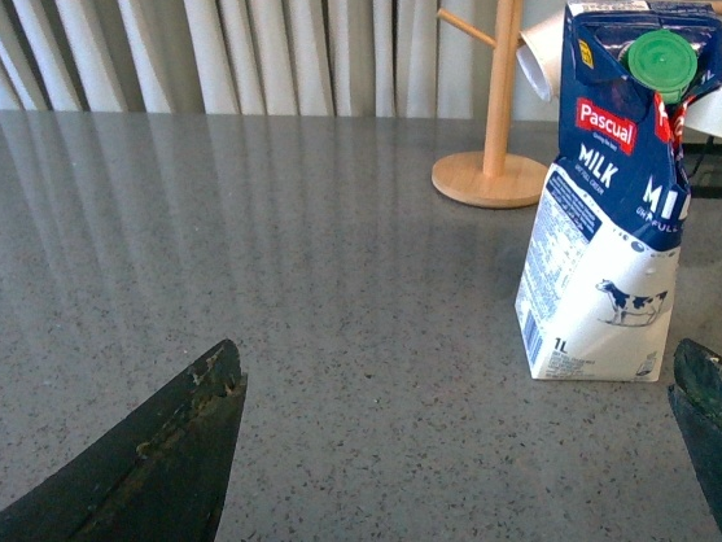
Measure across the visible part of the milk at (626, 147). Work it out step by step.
Physical size ≈ 19.7 cm
Endpoints: (588, 378), (651, 1)
Size in the image = √((651 - 588)² + (378 - 1)²) = 382 px
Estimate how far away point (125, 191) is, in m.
0.518
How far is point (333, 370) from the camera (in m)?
0.304
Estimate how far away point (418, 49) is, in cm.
68.3
